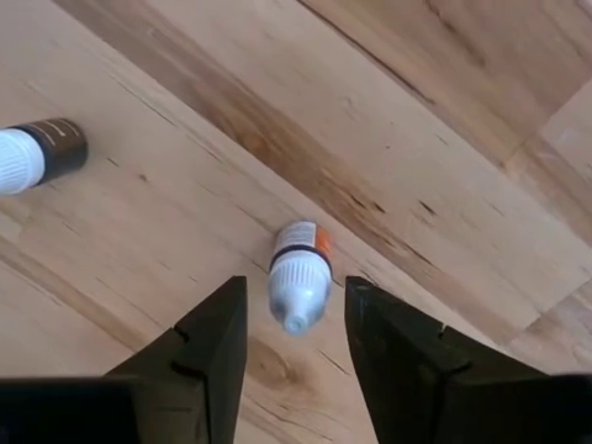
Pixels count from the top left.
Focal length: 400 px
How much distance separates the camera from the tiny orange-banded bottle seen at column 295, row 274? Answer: 10.6 centimetres
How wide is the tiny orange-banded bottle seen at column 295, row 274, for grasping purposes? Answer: 1.8 centimetres
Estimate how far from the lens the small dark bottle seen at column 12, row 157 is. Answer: 10.7 centimetres
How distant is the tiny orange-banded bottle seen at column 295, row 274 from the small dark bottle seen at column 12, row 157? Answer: 8.2 centimetres
